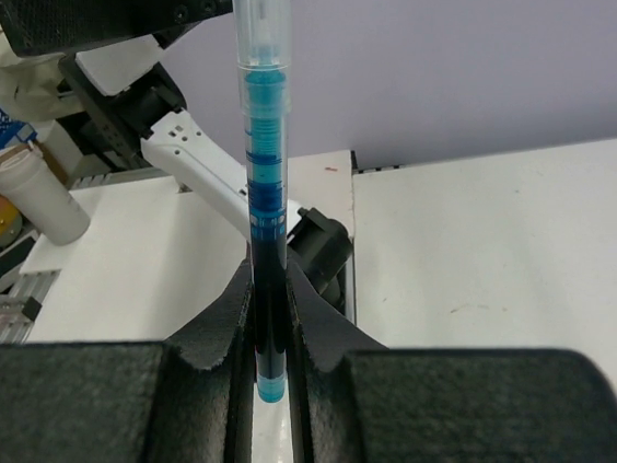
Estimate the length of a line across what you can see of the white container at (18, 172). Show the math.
Real span ~ 7.9 cm
Opposite edges: (19, 210), (52, 175)
Span in pixels = sqrt((52 - 19)**2 + (210 - 175)**2) = 48 px
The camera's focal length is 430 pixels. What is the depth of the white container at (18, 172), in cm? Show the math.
Depth = focal length * real span / span in pixels = 430 * 7.9 / 48 = 70.8 cm
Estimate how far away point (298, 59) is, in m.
0.63
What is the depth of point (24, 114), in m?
1.53
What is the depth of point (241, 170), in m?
0.47
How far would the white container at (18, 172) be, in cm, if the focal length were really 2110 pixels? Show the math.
Depth = focal length * real span / span in pixels = 2110 * 7.9 / 48 = 347.3 cm
